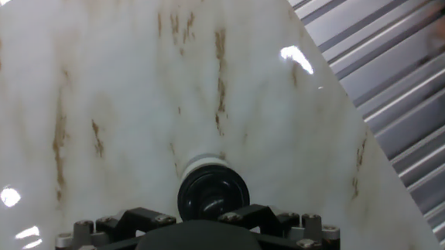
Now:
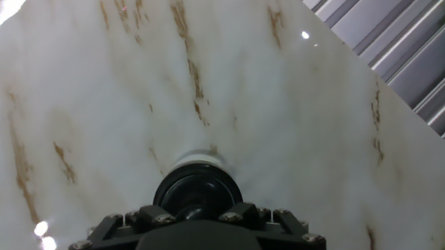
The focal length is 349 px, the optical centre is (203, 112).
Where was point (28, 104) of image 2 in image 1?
[78, 83]
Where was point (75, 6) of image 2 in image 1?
[137, 12]
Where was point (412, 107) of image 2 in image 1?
[389, 159]
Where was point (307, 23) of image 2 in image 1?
[321, 73]
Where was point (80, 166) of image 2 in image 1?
[109, 144]
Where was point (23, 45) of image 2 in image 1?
[86, 33]
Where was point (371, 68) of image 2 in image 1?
[363, 120]
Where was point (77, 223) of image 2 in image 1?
[95, 192]
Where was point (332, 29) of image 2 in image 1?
[340, 82]
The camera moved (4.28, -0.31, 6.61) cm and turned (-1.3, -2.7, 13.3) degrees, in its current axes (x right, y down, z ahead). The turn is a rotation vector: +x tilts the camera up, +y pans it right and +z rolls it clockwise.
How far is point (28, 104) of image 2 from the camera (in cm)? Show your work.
Match in image 1: (78, 83)
Lens distortion: small
Without the rotation = (78, 83) rotated by (1.3, 2.7, -13.3) degrees = (92, 103)
Parallax in x = 92 - 28 = 64 px
Pixels from centre = 92 - 203 = -111 px
Depth = (focal length * move right - pixels from centre * move ahead) / parallax = (349 * 4.28 - (-111) * 6.61) / 64 = (1493.72 - (-733.71)) / 64 = 2227.43 / 64 = 34.8 cm
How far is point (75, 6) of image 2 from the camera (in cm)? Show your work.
Match in image 1: (137, 12)
Lens distortion: small
Without the rotation = (137, 12) rotated by (1.3, 2.7, -13.3) degrees = (131, 20)
Parallax in x = 131 - 75 = 56 px
Pixels from centre = 131 - 203 = -72 px
Depth = (focal length * move right - pixels from centre * move ahead) / parallax = (349 * 4.28 - (-72) * 6.61) / 56 = (1493.72 - (-475.92)) / 56 = 1969.64 / 56 = 35.2 cm
